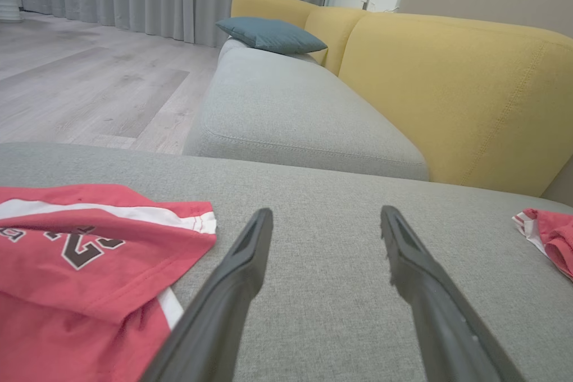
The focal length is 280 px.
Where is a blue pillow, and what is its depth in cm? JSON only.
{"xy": [273, 35], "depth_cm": 145.1}
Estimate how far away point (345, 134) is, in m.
0.623
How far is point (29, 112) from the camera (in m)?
1.016
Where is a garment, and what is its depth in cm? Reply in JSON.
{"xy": [81, 250], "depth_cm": 15.5}
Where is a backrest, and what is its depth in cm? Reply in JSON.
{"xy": [488, 89], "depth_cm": 59.3}
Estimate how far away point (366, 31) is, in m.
1.233
